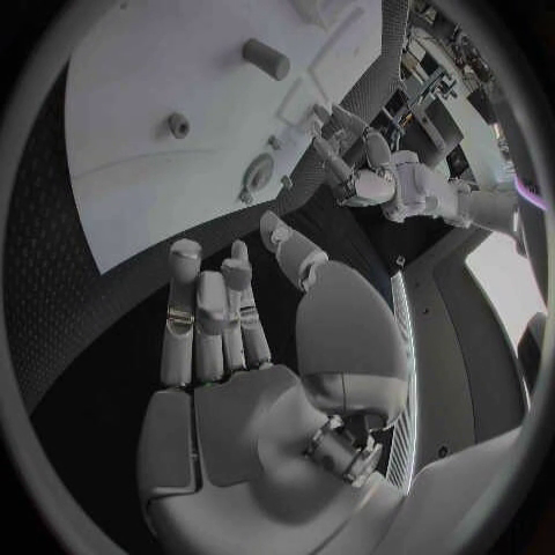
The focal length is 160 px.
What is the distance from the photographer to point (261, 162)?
8.20 inches

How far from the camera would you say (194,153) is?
123mm

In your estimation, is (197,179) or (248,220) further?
(248,220)

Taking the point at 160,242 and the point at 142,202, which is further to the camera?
the point at 160,242

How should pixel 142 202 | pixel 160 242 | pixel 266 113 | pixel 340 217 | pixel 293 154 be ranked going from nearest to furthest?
pixel 142 202 < pixel 266 113 < pixel 160 242 < pixel 293 154 < pixel 340 217

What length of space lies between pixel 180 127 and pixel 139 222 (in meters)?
0.10

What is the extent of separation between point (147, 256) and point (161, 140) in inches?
5.54

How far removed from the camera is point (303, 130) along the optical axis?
0.726 feet

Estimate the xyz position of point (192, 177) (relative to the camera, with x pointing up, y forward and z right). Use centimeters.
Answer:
(8.8, 14.5, -8.9)

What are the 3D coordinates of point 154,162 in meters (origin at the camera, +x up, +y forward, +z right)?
(0.078, 0.095, -0.100)

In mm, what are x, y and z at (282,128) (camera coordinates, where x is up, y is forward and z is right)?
(178, 193, 14)

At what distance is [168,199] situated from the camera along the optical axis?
138 millimetres

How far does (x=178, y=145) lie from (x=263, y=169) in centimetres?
14.6

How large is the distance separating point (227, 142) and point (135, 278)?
193 millimetres

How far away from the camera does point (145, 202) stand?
0.373 feet

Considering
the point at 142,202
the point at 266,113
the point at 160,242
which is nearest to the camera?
the point at 142,202

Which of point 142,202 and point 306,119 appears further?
point 306,119

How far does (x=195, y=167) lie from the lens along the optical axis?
5.41 inches

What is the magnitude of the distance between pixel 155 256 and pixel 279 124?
232mm

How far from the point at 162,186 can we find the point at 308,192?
0.63 m

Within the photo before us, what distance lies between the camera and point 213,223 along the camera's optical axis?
0.26 meters

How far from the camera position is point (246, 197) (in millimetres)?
247

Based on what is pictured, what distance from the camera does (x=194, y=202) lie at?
178 millimetres
